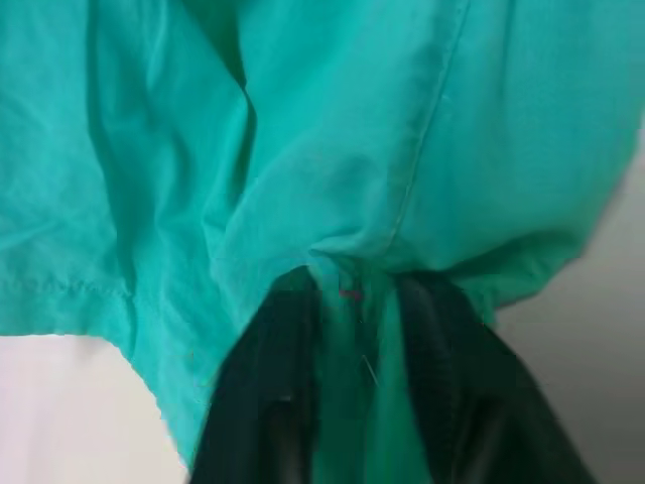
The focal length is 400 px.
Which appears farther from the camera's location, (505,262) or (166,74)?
(166,74)

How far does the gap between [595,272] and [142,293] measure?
0.441 feet

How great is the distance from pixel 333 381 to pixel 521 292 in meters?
0.043

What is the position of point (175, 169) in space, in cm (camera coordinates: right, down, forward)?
(-4.7, -2.4, 12.6)

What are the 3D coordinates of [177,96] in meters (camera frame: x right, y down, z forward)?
(-0.044, -0.045, 0.120)

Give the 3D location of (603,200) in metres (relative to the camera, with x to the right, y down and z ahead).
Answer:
(0.054, -0.009, 0.075)

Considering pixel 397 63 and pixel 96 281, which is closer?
pixel 397 63

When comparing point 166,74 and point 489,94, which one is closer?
point 489,94

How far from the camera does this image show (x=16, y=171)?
0.422ft

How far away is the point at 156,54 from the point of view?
113 millimetres

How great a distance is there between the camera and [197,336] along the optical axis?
4.85 inches

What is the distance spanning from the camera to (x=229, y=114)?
0.119m

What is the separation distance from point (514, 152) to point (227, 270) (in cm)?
7.8

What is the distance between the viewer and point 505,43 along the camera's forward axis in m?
0.071

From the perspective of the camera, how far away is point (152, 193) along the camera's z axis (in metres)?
0.131

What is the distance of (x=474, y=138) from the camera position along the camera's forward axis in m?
0.075

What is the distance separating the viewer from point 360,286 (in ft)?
0.277

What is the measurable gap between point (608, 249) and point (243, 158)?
95 mm

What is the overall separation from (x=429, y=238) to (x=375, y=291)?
0.63 inches

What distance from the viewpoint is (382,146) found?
0.076 meters

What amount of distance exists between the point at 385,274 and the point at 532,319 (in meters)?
0.034
